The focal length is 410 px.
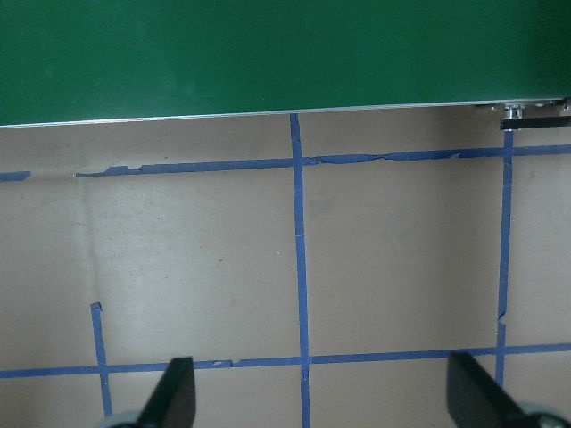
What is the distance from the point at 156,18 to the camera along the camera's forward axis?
378 millimetres

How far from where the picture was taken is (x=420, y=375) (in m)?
0.510

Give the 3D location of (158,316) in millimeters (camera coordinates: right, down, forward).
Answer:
(-157, 124, 496)

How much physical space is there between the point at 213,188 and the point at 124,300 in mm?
174

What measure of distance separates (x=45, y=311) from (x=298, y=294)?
0.998 feet

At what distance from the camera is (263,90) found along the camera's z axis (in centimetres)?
38.7

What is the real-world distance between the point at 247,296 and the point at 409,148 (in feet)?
0.837

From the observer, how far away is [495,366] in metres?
0.509

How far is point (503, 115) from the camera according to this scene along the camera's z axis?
0.461 metres

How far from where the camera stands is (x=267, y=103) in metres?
0.388

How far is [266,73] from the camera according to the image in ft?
1.263

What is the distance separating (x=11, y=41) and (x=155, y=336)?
345mm

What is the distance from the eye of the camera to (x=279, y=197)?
0.476 m

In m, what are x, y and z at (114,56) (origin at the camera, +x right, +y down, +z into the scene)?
(-0.162, -0.145, 0.382)

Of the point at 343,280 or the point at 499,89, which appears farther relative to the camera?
the point at 343,280

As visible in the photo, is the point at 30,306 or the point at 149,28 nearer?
the point at 149,28

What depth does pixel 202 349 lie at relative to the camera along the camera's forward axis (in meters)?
0.503

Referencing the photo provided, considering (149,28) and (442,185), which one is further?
(442,185)

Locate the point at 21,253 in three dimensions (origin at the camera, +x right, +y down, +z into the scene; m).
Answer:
(-0.314, 0.047, 0.483)

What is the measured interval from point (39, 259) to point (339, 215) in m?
0.356

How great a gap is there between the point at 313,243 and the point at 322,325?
102 mm
